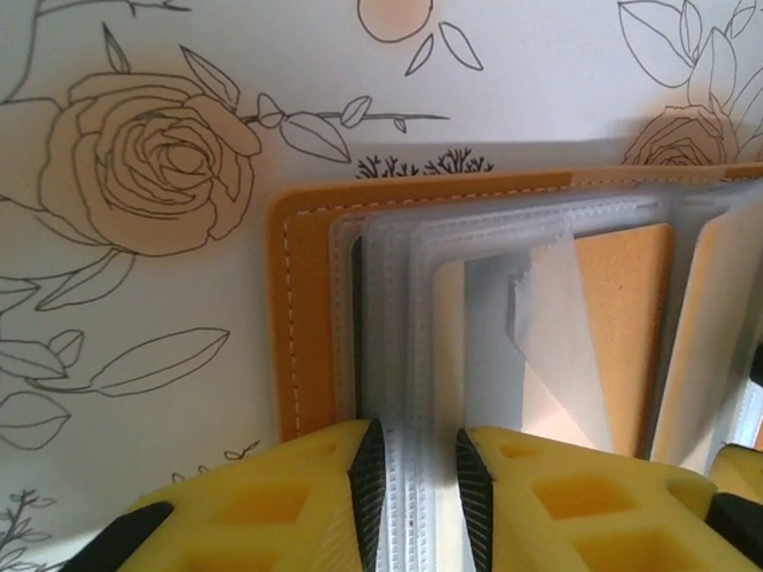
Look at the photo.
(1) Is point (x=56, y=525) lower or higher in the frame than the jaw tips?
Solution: lower
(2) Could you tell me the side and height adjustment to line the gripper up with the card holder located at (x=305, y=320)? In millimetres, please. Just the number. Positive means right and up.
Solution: -23, +24
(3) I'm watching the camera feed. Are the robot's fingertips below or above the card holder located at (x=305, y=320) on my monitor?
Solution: below
